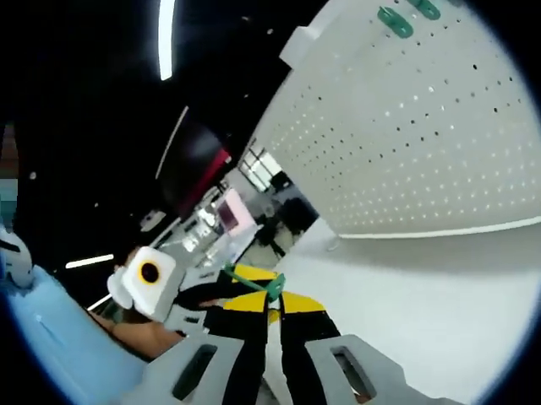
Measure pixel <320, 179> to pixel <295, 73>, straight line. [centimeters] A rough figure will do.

23 cm

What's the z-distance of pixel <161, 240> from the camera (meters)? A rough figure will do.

5.00 m

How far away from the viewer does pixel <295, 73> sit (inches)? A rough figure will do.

9 in

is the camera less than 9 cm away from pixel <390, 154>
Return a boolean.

False

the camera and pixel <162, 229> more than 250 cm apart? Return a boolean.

True

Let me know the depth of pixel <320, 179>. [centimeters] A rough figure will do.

38 cm

